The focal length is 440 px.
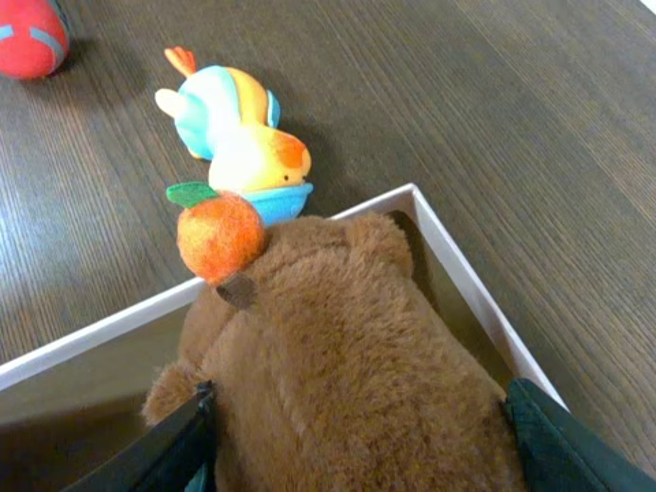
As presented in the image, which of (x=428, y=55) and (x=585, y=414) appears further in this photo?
(x=428, y=55)

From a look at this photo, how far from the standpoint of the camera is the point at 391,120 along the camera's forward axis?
298 millimetres

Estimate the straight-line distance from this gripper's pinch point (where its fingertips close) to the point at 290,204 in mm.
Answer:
156

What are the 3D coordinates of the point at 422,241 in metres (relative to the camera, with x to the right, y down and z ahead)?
(0.035, -0.002, 0.158)

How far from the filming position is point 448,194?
0.276 metres

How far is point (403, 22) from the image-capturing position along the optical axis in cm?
33.8

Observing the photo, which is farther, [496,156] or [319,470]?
[496,156]

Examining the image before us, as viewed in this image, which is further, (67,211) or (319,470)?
(67,211)

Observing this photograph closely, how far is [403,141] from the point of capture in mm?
292

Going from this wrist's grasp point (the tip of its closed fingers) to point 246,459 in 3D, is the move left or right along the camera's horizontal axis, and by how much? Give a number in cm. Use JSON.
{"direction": "left", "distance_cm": 2.1}

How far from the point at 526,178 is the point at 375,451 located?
251 millimetres

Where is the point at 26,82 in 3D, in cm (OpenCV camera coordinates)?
(-19.9, -10.8, 30.4)

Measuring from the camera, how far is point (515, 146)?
292 millimetres

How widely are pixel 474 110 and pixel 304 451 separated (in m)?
0.281

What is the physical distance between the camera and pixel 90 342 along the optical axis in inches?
5.67

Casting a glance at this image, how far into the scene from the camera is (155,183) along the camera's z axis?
274 millimetres

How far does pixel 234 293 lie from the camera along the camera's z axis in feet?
0.323

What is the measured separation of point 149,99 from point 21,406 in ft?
0.693

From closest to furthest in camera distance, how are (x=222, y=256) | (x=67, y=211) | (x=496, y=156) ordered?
(x=222, y=256)
(x=67, y=211)
(x=496, y=156)

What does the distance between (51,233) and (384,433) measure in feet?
0.812

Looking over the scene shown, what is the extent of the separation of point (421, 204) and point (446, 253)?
0.064ft

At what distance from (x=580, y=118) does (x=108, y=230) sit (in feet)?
1.044

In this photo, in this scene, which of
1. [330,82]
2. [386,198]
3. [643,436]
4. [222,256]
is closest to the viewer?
[222,256]

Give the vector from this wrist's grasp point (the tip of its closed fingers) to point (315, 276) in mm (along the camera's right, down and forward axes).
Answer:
(-8, -28, 3)

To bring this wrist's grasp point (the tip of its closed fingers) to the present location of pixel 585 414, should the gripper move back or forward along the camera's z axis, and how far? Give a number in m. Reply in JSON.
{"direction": "forward", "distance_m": 0.124}

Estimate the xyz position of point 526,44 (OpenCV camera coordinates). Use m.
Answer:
(0.154, -0.156, 0.331)

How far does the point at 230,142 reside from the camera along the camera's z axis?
23.3 centimetres
